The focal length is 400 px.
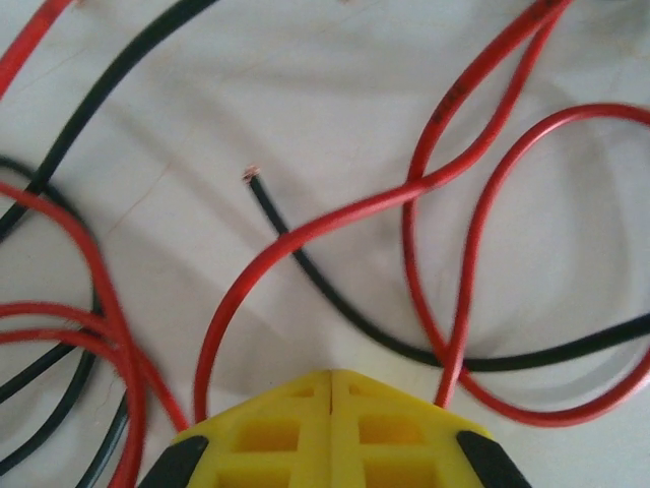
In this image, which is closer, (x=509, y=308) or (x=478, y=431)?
(x=478, y=431)

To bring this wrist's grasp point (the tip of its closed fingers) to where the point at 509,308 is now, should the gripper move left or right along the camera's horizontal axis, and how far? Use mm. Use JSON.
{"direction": "right", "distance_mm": 40}

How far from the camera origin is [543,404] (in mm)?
88

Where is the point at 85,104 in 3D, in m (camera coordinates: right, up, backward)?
(-0.062, 0.036, -0.103)

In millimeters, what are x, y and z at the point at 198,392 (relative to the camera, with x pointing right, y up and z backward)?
(-30, -36, -95)

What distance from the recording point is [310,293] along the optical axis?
9.6cm

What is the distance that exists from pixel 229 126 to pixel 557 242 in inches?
3.25

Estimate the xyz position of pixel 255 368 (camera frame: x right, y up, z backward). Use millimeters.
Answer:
(-17, -30, -97)

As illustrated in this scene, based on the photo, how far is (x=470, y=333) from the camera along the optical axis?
9.1cm

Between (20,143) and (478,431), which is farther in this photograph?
(20,143)

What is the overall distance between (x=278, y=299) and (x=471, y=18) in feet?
0.266

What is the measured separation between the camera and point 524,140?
0.090 meters

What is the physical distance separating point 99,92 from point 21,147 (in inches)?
1.08

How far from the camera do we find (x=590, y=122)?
0.089 metres

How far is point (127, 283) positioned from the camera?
102 millimetres

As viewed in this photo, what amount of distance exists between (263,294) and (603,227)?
0.079 metres

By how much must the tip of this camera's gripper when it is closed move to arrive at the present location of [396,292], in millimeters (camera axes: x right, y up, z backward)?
(15, 23, 0)

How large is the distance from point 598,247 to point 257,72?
3.55 inches

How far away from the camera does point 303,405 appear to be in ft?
0.244

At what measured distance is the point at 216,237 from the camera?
0.099m

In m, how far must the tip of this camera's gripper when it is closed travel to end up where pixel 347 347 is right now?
0.011

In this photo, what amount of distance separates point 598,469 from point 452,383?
3.7 cm

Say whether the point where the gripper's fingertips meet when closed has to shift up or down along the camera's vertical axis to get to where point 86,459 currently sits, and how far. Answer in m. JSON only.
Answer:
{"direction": "down", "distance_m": 0.021}

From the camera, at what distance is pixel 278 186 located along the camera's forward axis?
9.8 cm

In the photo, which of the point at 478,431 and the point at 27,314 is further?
the point at 27,314
